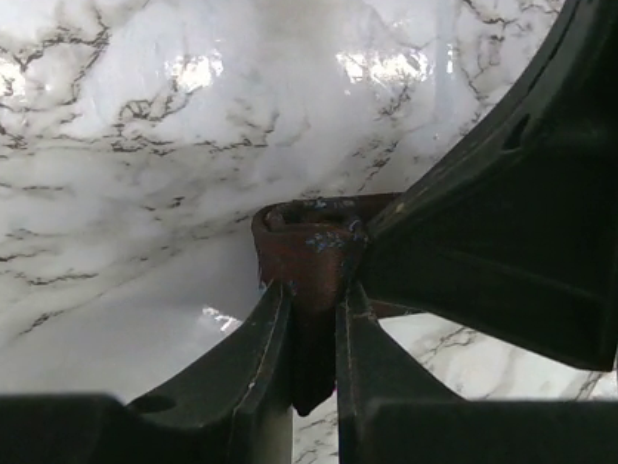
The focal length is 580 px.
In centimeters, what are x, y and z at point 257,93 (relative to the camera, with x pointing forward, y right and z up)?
(18.5, -1.6, 4.4)

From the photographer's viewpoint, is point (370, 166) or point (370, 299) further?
point (370, 166)

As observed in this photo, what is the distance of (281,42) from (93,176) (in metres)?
0.072

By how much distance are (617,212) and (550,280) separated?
2.8 cm

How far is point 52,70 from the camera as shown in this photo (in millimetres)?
160

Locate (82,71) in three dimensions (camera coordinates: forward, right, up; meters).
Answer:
(0.163, -0.063, 0.045)

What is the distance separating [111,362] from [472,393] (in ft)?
0.478

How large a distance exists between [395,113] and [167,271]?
96mm

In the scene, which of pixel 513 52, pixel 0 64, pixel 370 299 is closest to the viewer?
pixel 0 64

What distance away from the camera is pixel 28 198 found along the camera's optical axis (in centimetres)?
16.2

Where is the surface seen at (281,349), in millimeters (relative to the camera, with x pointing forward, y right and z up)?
(103, -5, -21)

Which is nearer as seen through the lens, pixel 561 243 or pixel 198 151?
pixel 561 243

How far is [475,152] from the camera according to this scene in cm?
13.7

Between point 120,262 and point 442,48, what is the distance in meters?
0.137

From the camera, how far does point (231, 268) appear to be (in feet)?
0.620

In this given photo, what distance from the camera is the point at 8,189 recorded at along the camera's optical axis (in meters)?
0.160

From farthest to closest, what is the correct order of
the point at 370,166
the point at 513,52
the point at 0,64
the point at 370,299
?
the point at 513,52 > the point at 370,166 > the point at 370,299 > the point at 0,64

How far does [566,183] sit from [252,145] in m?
0.099

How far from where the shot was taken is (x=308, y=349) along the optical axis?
0.125 meters

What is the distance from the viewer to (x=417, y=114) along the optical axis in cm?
21.2

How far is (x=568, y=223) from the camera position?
0.131 meters

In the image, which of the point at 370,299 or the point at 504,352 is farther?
the point at 504,352

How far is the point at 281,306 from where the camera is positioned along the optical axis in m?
0.123
